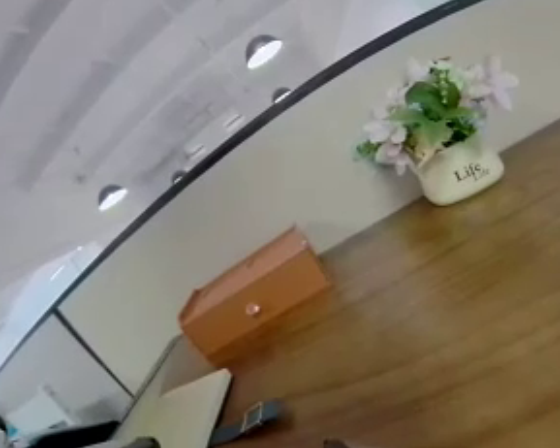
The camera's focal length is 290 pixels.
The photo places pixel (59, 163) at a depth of 3970 mm.
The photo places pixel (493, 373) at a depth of 151 mm.
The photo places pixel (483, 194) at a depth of 379 mm.
